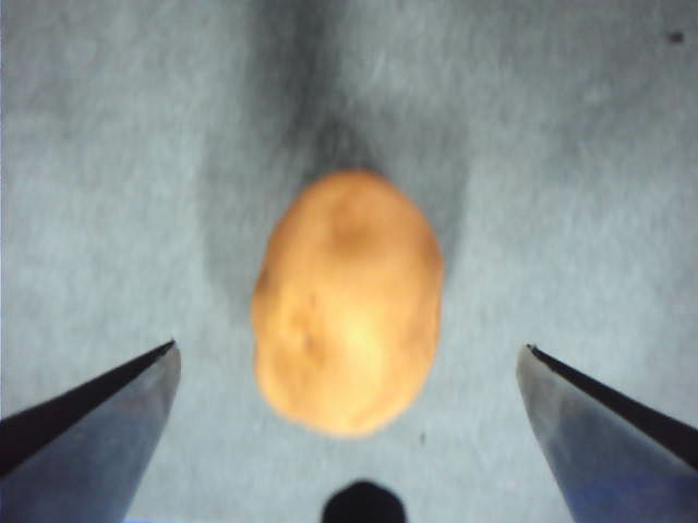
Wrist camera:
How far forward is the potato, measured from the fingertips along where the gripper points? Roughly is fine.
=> 9 millimeters
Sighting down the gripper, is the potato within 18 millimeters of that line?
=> yes
